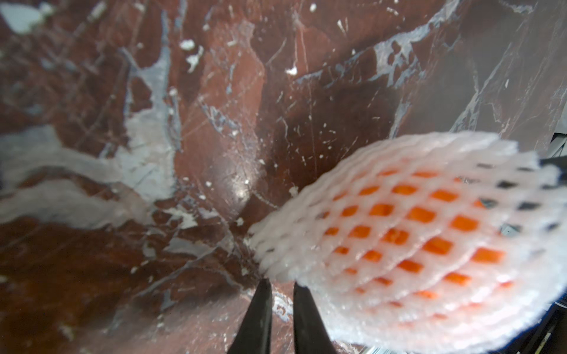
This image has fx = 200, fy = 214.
What distance separates the spot at pixel (143, 262) from the camera?
around 7.1 cm
is the spot at pixel (281, 290) more distant from the lens than the spot at pixel (149, 303)
Yes or no?
yes
Is the spot at pixel (137, 153) farther from the camera than the spot at pixel (187, 320)? Yes or no?
no
How far away from the viewer does the spot at pixel (82, 66) sit?
around 4.9 cm
If I'm looking through this camera, how far away is the spot at pixel (162, 193)?
around 6.7 cm
Give an estimate of the distance between the spot at pixel (162, 193) and the spot at pixel (82, 66).
around 3.7 cm
